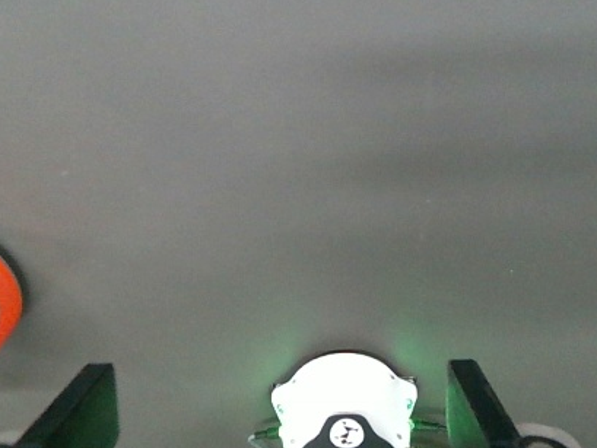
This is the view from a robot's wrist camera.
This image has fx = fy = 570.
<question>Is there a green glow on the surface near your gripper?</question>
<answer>Yes, a green glow shows on the surface around the gripper.</answer>
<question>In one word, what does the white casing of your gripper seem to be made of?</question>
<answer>Plastic</answer>
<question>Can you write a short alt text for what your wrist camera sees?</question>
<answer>A robot gripper with a white body and dark fingers over a mostly bare grey surface, with a rounded orange object at the left edge.</answer>
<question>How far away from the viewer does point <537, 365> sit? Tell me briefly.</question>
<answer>It's 72.5 cm away.</answer>
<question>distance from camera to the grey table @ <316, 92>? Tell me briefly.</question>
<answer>The depth is 54.4 cm.</answer>
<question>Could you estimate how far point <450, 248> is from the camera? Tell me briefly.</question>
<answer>About 63.4 cm from the camera.</answer>
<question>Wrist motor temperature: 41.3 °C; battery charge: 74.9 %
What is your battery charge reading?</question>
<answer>74.9 %</answer>
